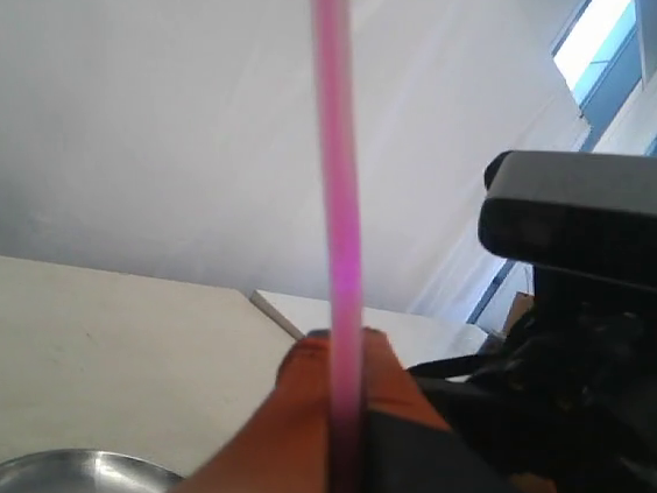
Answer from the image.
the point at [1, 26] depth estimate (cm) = 54.0
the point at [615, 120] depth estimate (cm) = 237.2
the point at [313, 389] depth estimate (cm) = 9.2
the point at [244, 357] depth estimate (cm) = 68.7
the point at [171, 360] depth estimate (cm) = 59.0
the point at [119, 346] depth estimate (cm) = 56.1
